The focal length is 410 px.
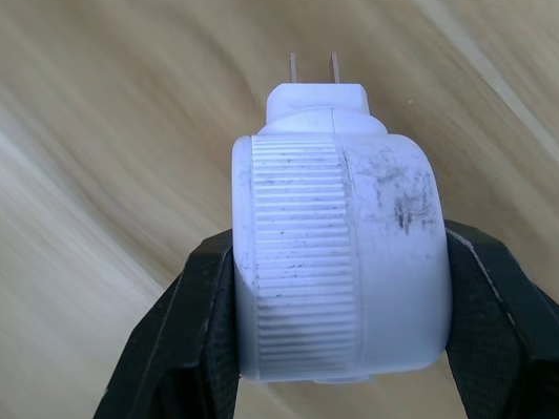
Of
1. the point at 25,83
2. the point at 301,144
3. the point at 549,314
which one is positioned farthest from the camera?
the point at 25,83

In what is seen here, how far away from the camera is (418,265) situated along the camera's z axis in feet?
0.25

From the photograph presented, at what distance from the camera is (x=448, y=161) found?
0.16 metres

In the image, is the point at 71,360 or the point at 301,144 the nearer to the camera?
the point at 301,144

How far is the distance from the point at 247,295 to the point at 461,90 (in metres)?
0.13

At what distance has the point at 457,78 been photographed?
15.8 centimetres

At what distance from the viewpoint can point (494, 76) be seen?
0.521 ft

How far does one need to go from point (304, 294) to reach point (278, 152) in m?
0.03

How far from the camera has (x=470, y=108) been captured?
0.521 ft

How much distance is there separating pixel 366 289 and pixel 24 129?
0.14 meters

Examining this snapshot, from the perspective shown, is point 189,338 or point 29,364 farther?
point 29,364

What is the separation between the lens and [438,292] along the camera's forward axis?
76 mm

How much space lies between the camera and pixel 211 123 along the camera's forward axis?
156 millimetres

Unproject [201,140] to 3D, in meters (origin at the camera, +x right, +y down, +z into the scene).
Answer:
(-0.029, -0.026, 0.157)

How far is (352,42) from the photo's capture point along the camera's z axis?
0.16 meters

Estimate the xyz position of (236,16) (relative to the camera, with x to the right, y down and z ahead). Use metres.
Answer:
(-0.016, -0.074, 0.155)

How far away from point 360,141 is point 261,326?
4.2 centimetres
